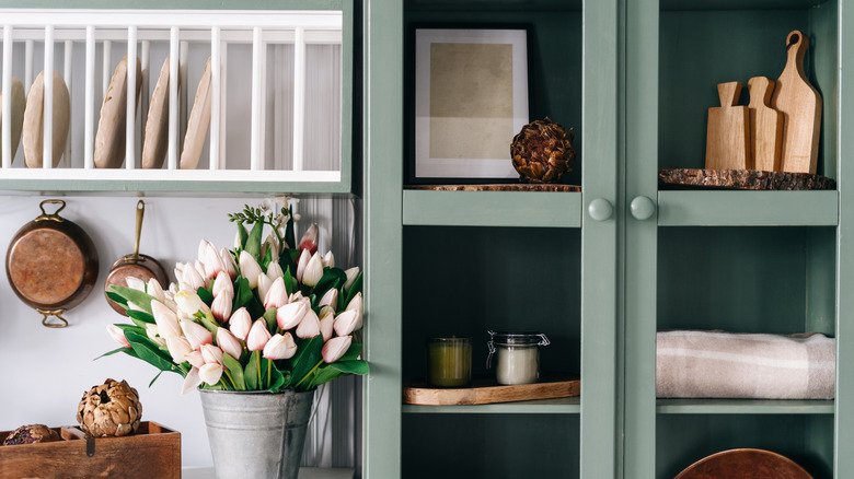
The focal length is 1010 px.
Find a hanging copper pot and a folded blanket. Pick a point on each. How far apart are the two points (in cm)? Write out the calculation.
Hanging copper pot: pixel (52, 265), depth ≈ 191.9 cm
Folded blanket: pixel (743, 365), depth ≈ 168.3 cm
Gap across the image ≈ 124.6 cm
Depth gap = 191.9 - 168.3 = 23.6 cm
Distance = sqrt(gap across the image^2 + depth gap^2) = sqrt(124.6^2 + 23.6^2) = 126.8 cm
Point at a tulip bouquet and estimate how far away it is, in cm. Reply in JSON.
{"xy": [249, 312], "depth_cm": 165.4}
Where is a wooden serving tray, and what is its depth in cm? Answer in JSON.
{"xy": [491, 392], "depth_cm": 164.1}
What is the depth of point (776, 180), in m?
1.62
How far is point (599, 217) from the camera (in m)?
1.58
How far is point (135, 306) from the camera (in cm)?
166.2
